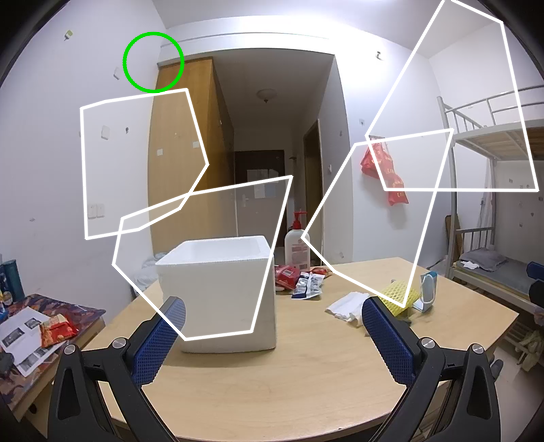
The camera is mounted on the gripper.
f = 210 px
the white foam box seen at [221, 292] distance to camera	11 inches
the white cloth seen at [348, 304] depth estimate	17 inches
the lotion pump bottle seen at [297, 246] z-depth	25 inches
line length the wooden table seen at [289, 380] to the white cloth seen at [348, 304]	10 inches
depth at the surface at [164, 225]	68 inches
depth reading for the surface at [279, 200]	170 inches
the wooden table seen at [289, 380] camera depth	9 inches
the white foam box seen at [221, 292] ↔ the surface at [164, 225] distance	68 inches
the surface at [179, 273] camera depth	11 inches
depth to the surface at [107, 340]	11 inches
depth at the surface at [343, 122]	67 inches
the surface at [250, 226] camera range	171 inches
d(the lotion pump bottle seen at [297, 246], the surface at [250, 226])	148 inches
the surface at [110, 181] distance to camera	42 inches
